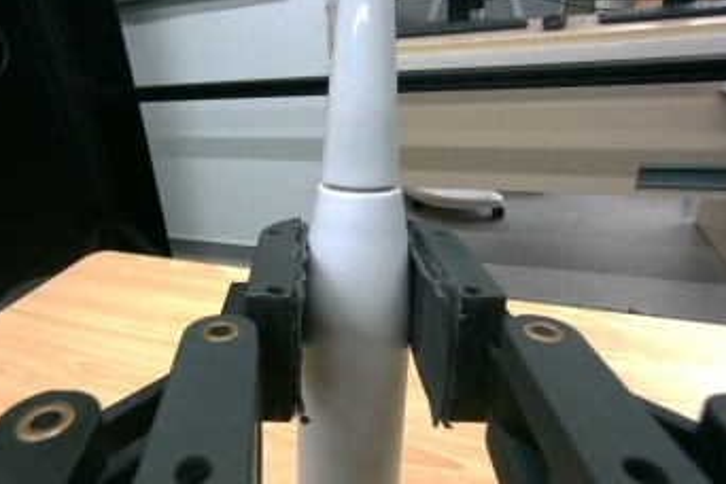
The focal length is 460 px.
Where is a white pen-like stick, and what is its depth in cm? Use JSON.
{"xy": [355, 330], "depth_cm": 9.2}
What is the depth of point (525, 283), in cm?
144.6
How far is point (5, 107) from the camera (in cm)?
124.2
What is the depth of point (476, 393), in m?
0.077
